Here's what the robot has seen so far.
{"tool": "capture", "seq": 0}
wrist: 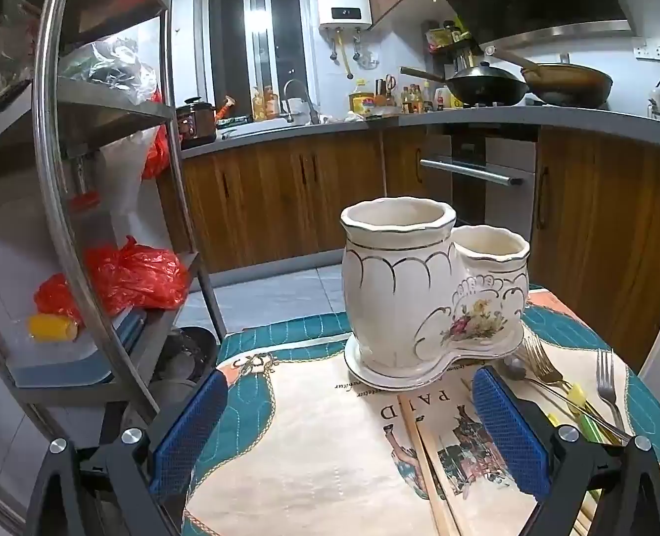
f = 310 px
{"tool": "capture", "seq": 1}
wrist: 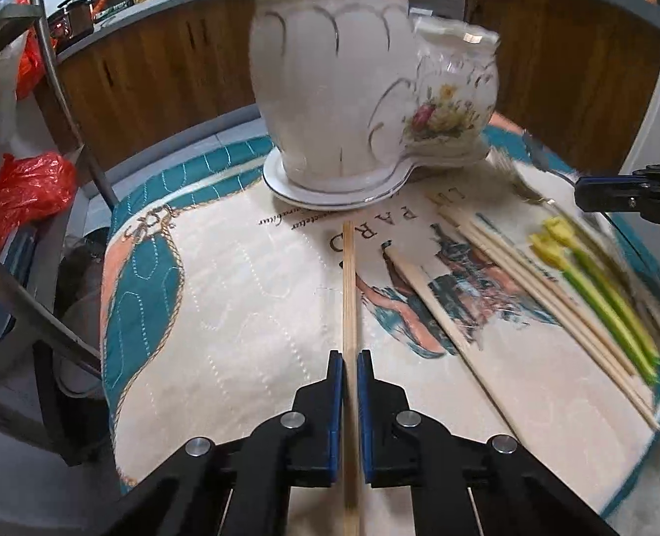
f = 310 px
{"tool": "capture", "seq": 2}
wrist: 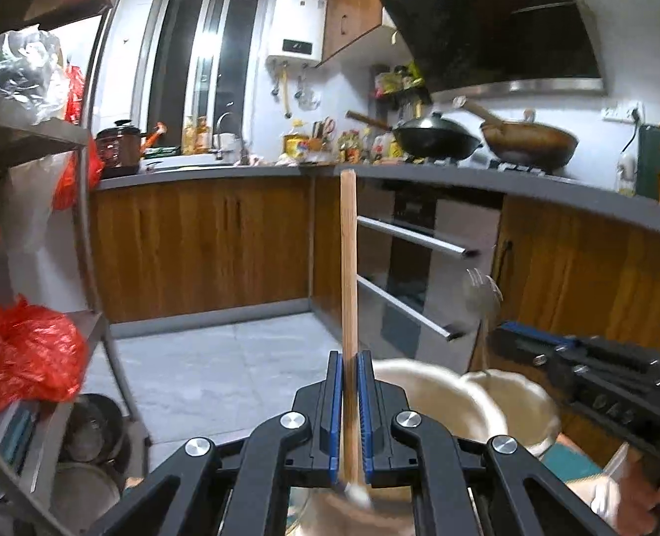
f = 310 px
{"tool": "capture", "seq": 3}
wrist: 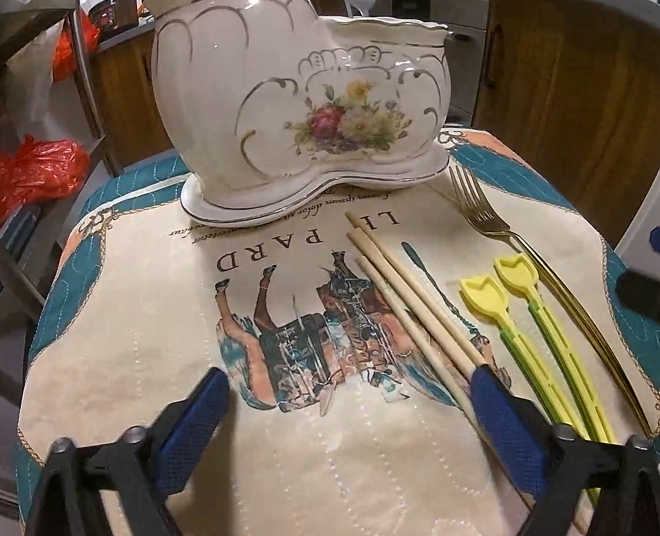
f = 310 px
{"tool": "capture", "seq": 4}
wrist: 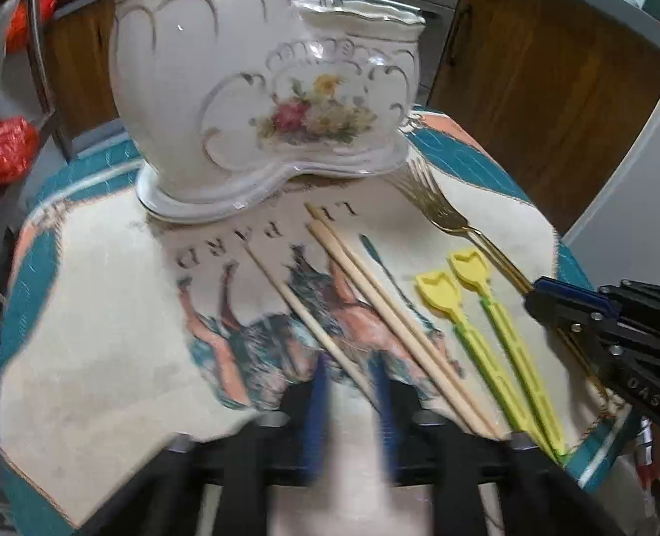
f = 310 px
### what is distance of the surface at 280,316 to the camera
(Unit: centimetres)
14.3

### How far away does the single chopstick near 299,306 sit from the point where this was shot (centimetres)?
14.7

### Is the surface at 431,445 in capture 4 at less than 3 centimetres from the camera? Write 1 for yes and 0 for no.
0

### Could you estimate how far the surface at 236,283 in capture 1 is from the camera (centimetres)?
16.8

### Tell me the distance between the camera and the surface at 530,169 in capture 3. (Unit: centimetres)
23.4

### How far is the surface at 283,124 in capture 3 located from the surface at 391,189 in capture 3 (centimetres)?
9.2

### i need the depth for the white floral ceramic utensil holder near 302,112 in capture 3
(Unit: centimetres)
13.2

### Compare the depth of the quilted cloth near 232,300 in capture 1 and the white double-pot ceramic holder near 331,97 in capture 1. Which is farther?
quilted cloth

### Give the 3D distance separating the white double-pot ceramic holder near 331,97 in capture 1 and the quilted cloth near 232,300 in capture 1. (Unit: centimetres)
11.6

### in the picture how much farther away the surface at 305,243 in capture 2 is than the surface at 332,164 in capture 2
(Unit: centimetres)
35.6

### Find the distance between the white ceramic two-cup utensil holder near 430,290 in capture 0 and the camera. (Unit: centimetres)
19.8

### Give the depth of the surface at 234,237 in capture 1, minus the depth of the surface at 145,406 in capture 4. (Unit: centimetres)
8.3

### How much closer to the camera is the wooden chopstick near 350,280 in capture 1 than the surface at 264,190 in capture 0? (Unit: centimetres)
135.6

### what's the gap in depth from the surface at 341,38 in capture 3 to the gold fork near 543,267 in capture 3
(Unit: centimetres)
2.7

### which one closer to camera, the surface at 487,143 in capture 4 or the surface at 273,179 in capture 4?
surface at 273,179 in capture 4

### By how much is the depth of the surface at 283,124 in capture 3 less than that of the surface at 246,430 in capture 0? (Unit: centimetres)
9.4

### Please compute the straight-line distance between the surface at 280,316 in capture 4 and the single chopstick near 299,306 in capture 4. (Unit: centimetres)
1.0

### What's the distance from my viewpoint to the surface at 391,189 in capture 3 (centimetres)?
19.7

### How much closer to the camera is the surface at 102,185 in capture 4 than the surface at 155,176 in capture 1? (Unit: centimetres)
3.9

